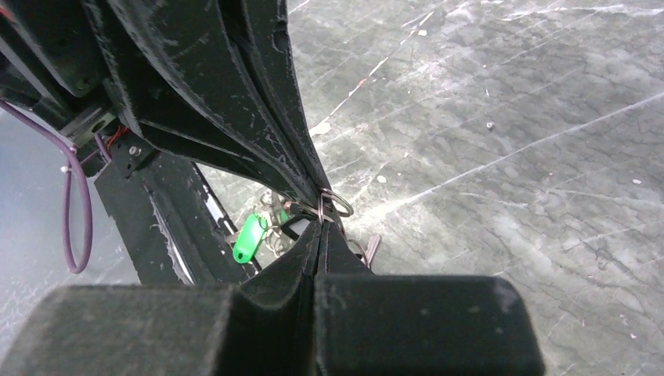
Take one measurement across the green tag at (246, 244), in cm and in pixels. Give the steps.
Physical size: about 4.7 cm
Edges: (238, 261), (260, 216)
Apparent size = sqrt((260 - 238)^2 + (261 - 216)^2) = 50 px
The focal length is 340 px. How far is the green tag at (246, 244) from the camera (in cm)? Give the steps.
Depth = focal length * physical size / apparent size = 340 * 4.7 / 50 = 32.0 cm
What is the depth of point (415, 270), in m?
0.257
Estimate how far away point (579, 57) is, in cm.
25.3
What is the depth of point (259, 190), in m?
0.334
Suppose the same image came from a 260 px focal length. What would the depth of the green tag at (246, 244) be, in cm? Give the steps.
Depth = focal length * physical size / apparent size = 260 * 4.7 / 50 = 24.4 cm
